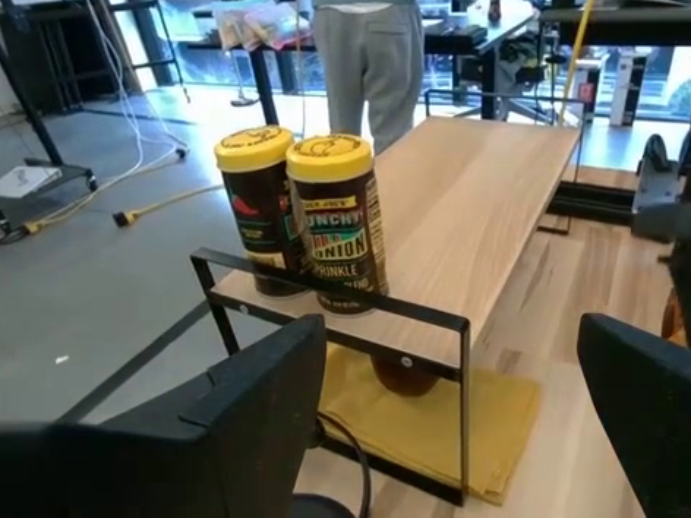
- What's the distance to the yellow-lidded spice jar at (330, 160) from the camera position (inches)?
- about 10.0 in
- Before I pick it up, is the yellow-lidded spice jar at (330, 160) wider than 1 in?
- yes
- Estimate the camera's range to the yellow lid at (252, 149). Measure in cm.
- about 27.2 cm
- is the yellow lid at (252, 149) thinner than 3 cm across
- no
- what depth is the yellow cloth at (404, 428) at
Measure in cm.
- about 40.3 cm
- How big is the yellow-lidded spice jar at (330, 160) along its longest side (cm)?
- about 9.1 cm
